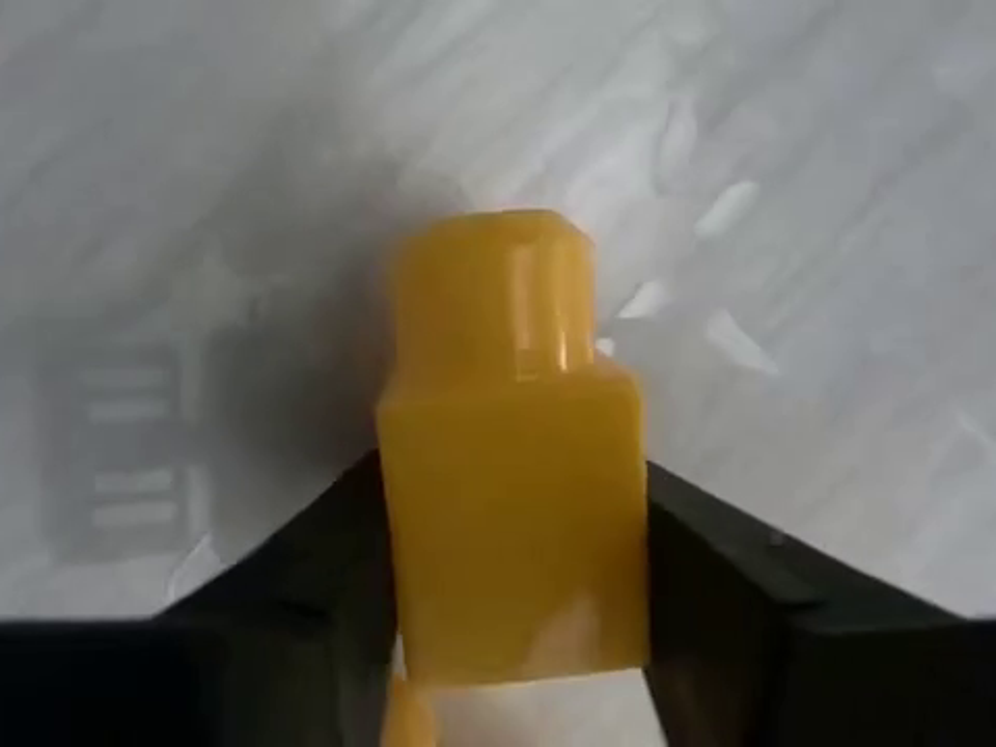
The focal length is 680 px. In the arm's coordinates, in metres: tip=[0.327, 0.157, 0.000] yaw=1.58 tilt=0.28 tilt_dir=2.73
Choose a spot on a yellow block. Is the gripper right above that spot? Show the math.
Yellow block: at (513, 499)
Going straight down, the gripper lands at: (498, 485)
Gap right in the picture ≈ -0.004 m
Gap up in the picture ≈ 0.006 m (measured in the arm's xy plane; from this camera angle, the point appears below the landing spot)
Picture right, in the arm's axes = (cos(yaw), sin(yaw)) = (cos(1.58), sin(1.58)) = (-0.009, 1.000)
Picture up, in the arm's axes = (-sin(yaw), cos(yaw)) = (-1.000, -0.009)
Move = gap right × picture right + gap up × picture up = -0.004 × (-0.009, 1.000) + 0.006 × (-1.000, -0.009) = (-0.006, -0.004) m
New position = tip + move = (0.327, 0.157) + (-0.006, -0.004) = (0.321, 0.153) m
Length of the move = √((-0.006)² + (-0.004)²) = 0.007 m
Lined up (within 0.02 m)? 0.007 < 0.02, so yes
